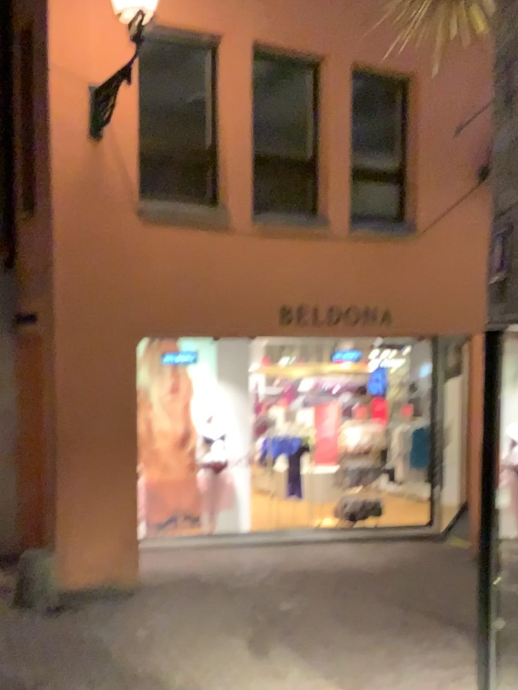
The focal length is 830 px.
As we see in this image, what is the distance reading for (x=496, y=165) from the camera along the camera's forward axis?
263 cm

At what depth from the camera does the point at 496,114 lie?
2598 mm

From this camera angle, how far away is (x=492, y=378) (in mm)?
2875

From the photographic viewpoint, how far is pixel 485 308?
107 inches
